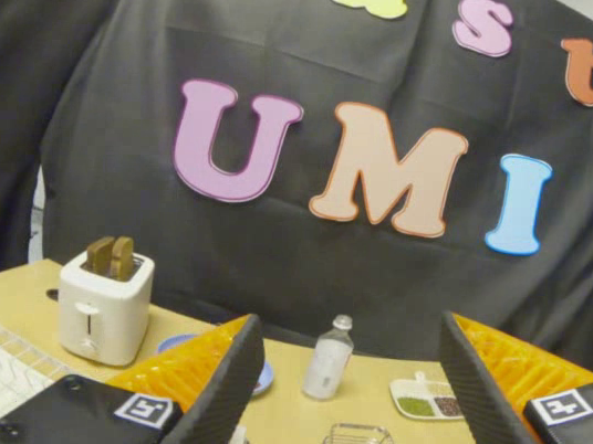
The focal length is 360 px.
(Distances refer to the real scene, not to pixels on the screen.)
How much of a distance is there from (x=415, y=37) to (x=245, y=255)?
0.793 metres

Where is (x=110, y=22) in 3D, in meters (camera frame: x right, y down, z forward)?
(-0.593, -0.635, 0.814)

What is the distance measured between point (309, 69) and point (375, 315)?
724mm

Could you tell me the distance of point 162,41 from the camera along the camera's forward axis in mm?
819

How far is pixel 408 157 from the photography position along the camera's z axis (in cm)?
83.4

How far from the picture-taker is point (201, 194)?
85.3cm

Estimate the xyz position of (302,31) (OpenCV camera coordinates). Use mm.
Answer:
(-3, -562, 819)

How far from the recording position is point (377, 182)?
2.757 ft

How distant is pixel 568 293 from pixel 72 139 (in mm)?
1508

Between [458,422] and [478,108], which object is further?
[478,108]

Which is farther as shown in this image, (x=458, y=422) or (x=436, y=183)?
(x=436, y=183)

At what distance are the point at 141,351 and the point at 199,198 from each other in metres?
0.434

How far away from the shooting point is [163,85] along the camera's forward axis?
32.63 inches

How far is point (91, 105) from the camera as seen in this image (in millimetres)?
840

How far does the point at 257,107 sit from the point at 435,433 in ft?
2.877

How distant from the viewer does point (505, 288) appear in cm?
83.1

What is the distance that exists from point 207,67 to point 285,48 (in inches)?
8.30

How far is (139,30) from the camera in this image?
2.681ft

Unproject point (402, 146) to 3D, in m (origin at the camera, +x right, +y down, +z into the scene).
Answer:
(0.257, -0.211, 0.842)

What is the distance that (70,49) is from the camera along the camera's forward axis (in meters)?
0.777

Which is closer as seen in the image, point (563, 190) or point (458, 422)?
point (458, 422)
